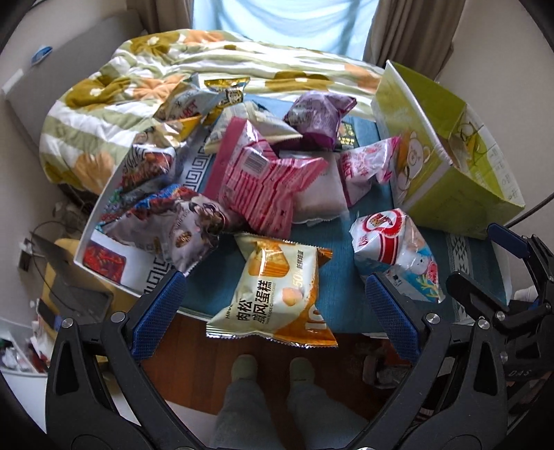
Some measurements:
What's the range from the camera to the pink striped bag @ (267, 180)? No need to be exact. About 215 mm
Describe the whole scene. Many colourful snack packages are spread over a dark blue surface, with an open green box at the right. A bed with patterned bedding and a curtained window are in the background. Black and blue gripper parts reach in from both sides, and a person's feet are visible below on a brown floor.
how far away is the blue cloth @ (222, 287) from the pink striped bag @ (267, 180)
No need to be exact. About 128 mm
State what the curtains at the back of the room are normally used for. They are used to cover a window to block light and give privacy.
